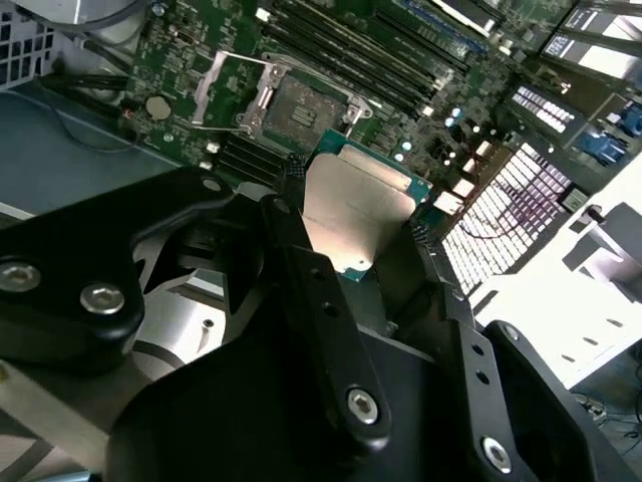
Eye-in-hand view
Query: Where along the depth axis is the point at column 486, row 185, counting from the camera (centimeters)? Round it. Don't use digits.
Result: Thirty-four centimetres.
Query: So how far is the cpu @ column 353, row 223 from the point at column 284, row 212 (centimeters)? Round it. Don't use digits.
Result: Five centimetres.
Query: the camera and the cpu @ column 353, row 223 less than 8 centimetres apart?
Result: No.
Query: Which one is more distant from the lens: the point at column 552, row 445 or the point at column 551, row 166?
Result: The point at column 551, row 166.
Query: depth from camera for the point at column 579, row 227
I need it in centimeters. Round it. Don't use digits.
Result: Twenty-three centimetres.
Query: Which is the closer of the two, the point at column 317, row 315 or the point at column 284, row 212?
Result: The point at column 317, row 315.
Query: Quick one: depth of the point at column 117, row 359 (centimeters)? Round it. Don't use digits.
Result: Six centimetres.
